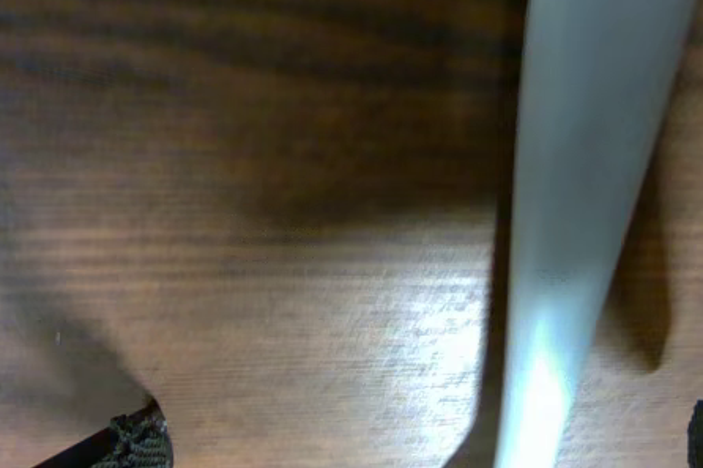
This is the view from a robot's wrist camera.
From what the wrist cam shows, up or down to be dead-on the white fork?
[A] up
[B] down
[A] up
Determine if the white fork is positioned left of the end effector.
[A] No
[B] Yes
[A] No
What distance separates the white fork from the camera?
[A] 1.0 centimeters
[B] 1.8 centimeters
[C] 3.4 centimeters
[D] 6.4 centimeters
[D] 6.4 centimeters
